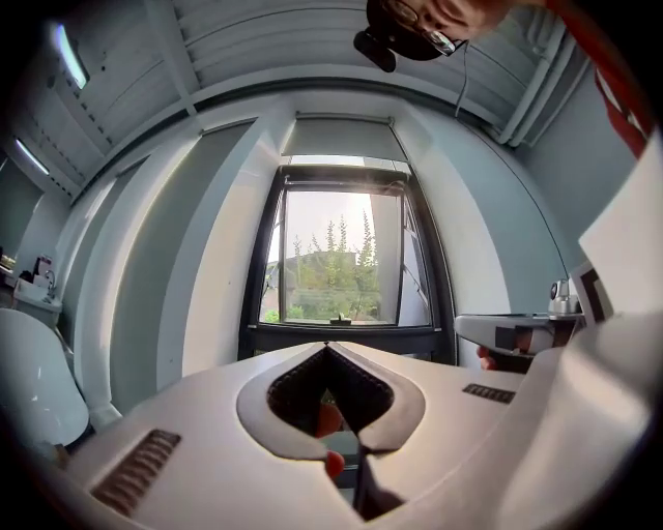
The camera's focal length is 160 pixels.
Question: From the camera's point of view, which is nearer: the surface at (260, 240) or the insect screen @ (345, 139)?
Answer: surface at (260, 240)

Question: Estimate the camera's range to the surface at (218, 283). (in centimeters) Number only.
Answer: 34.5

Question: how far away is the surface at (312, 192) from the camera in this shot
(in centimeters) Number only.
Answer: 83.4

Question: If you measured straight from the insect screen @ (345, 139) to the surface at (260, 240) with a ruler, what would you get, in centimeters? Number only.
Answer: 81.5

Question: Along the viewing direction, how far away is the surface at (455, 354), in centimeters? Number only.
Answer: 40.7

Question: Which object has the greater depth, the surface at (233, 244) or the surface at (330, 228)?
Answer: surface at (330, 228)

